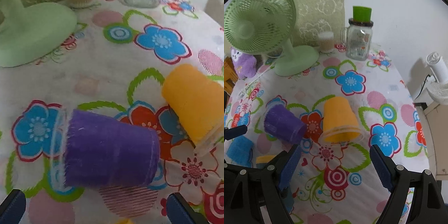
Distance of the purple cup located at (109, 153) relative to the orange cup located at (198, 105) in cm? 9.4cm
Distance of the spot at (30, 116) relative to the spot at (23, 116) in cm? 1.0cm
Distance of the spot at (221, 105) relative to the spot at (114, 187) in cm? 13.1cm
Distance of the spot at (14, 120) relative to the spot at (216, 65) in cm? 30.2cm
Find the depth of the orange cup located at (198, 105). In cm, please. 14.8cm
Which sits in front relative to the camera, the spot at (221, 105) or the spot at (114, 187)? The spot at (221, 105)
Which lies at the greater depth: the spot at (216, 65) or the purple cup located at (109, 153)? The spot at (216, 65)
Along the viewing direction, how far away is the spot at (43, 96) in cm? 21.2cm
